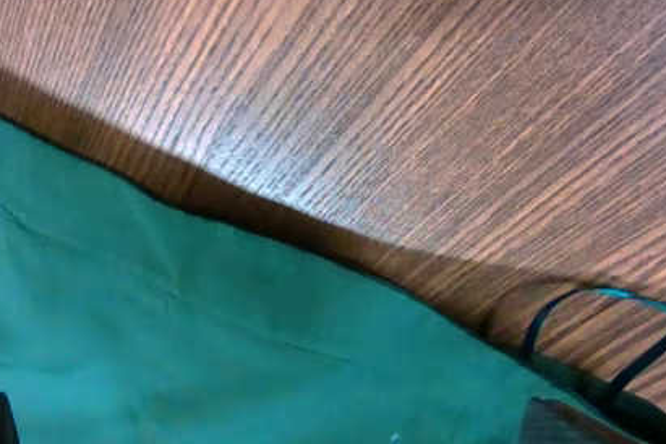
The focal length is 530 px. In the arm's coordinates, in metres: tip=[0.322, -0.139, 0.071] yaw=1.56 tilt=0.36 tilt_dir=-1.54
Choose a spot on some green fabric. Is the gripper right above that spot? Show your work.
Green fabric: at (240, 386)
Spot straight below the gripper: (373, 235)
Error right in the picture ≈ -0.048 m
Error up in the picture ≈ -0.075 m
Picture right, in the arm's axes = (cos(yaw), sin(yaw)) = (cos(1.56), sin(1.56)) = (0.011, 1.000)
Picture up, in the arm's axes = (-sin(yaw), cos(yaw)) = (-1.000, 0.011)
Move = error right · picture right + error up · picture up = -0.048 · (0.011, 1.000) + (-0.075) · (-1.000, 0.011) = (0.074, -0.049) m
New position = tip + move = (0.322, -0.139) + (0.074, -0.049) = (0.396, -0.188) m
Distance to move = √(0.074² + (-0.049)²) = 0.089 m
Lined up (within 0.02 m)? 0.089 ≥ 0.02, so no
